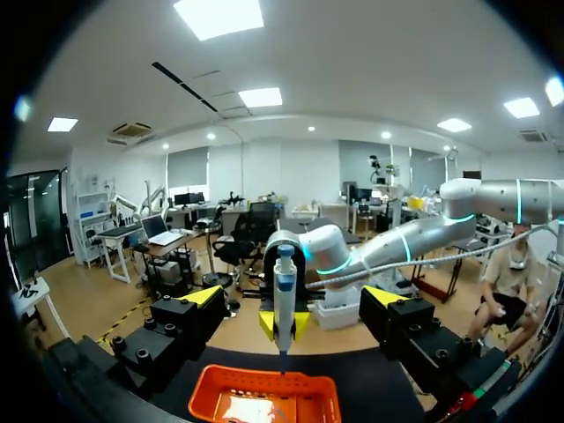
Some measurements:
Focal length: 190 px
- distance from pixel (226, 361) to the pipette at (284, 290) (m): 0.4
- viewer distance to the pipette at (284, 290) (m): 0.2
- depth reading for pixel (263, 196) (m): 4.4
- further back: pixel (326, 185) or pixel (404, 100): pixel (326, 185)
